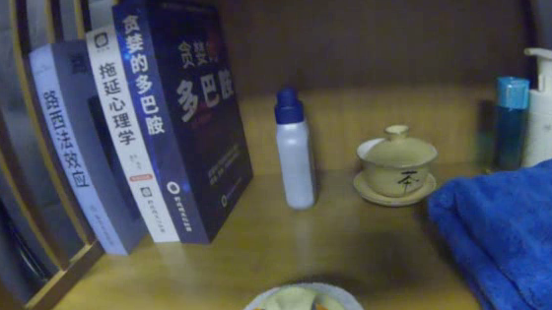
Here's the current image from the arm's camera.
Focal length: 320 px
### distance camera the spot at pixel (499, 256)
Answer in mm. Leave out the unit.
150

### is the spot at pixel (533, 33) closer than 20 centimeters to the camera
no

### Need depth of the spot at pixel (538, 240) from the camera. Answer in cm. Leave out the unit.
14.1

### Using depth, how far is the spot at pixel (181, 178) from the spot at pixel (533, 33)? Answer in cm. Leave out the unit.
44.9

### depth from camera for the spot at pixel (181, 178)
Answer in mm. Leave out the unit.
278

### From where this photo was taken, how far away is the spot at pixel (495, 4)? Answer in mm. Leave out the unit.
292

